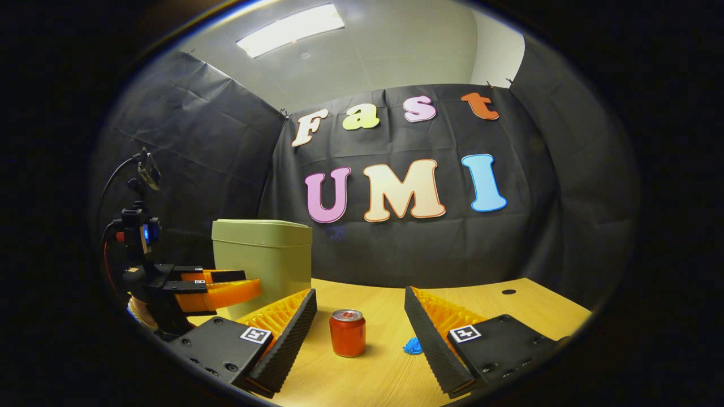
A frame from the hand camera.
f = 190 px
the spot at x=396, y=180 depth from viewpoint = 848mm
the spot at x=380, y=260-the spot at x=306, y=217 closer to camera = the spot at x=380, y=260
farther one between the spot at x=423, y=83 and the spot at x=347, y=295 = the spot at x=423, y=83
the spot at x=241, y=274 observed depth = 258mm
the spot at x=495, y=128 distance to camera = 689mm
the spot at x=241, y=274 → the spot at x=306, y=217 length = 760mm
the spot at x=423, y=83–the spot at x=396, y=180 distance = 1068mm
